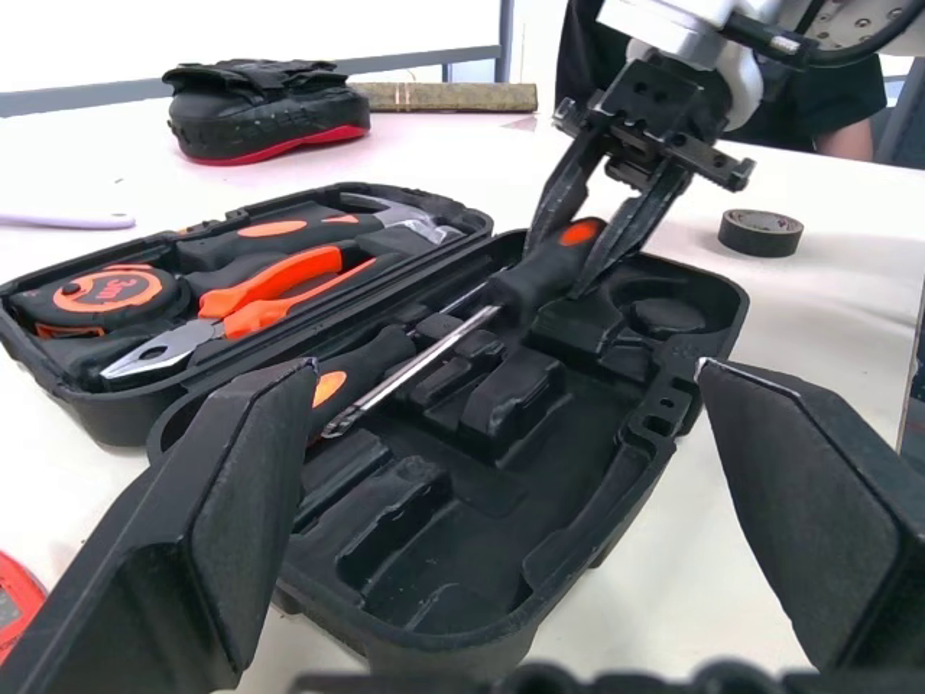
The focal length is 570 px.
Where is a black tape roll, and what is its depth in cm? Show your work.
Position in the image: (760, 232)
Edge pixels: (719, 226), (797, 241)
Apparent span = √((797 − 719)² + (241 − 226)²) = 79 px
Real span ≈ 5.0 cm
Depth = focal length × real span / apparent span = 570 × 5.0 / 79 = 36.1 cm
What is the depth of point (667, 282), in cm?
28.7
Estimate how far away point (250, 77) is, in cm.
53.4
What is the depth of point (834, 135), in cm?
89.7
